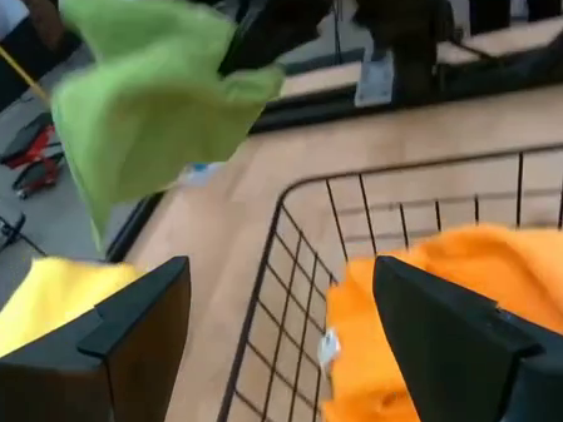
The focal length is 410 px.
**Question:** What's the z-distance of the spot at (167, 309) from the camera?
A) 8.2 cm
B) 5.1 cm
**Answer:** A

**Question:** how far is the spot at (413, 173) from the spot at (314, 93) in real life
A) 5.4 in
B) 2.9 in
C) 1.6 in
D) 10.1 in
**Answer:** D

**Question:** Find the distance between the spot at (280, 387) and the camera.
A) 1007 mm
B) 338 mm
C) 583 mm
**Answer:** B

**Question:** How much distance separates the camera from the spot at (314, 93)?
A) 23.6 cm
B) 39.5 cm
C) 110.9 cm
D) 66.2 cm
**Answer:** D

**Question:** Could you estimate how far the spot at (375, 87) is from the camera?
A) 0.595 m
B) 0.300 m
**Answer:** A

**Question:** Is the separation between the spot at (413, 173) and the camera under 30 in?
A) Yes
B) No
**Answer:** A

